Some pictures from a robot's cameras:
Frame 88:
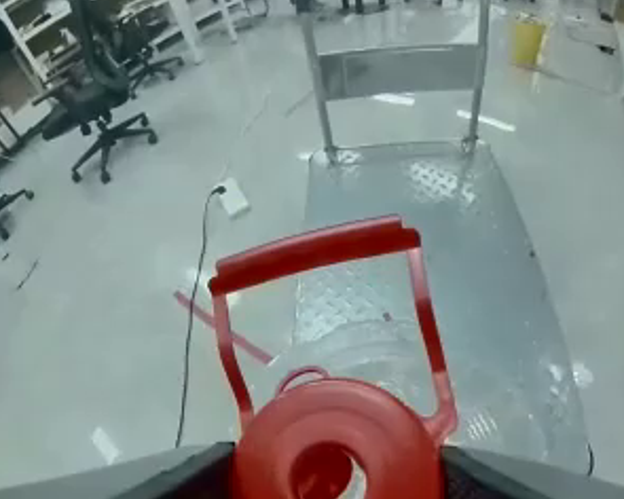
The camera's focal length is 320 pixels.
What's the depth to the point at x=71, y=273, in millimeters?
The camera depth at the point at x=71, y=273 is 1401 millimetres.
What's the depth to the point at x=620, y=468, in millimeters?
From the viewpoint of this photo, the point at x=620, y=468 is 503 millimetres away.
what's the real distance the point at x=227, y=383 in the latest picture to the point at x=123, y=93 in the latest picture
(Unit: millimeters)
From the point at x=227, y=383 in the latest picture to the point at x=123, y=93 in the latest picture it is 1807 millimetres.
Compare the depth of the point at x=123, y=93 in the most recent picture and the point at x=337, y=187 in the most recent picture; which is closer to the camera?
In the comparison between the point at x=123, y=93 in the most recent picture and the point at x=337, y=187 in the most recent picture, the closer to the camera is the point at x=337, y=187 in the most recent picture.
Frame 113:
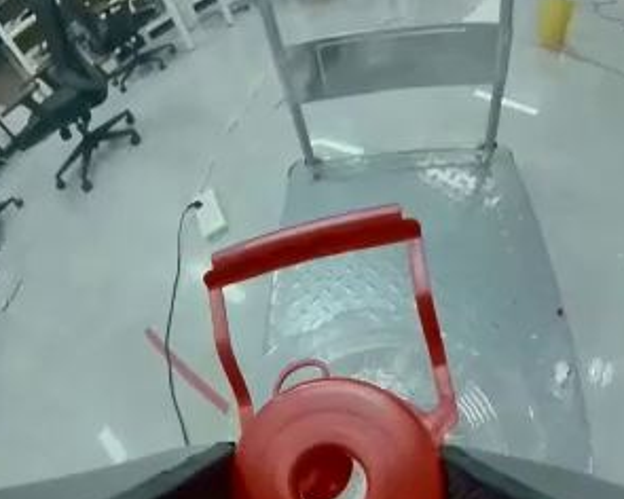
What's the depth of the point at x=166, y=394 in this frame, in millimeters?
Relative to the camera, the point at x=166, y=394 sits at a depth of 863 millimetres.
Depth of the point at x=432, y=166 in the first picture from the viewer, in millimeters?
The point at x=432, y=166 in the first picture appears at a camera distance of 1010 millimetres.
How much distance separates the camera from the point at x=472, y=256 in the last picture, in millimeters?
Measured from the camera, the point at x=472, y=256 in the last picture is 655 millimetres away.
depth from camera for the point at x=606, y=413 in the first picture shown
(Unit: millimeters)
From where the picture was taken, the point at x=606, y=413 in the first picture shown is about 603 millimetres away.
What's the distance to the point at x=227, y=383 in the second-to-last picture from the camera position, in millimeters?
The photo places the point at x=227, y=383 in the second-to-last picture at a depth of 901 millimetres.
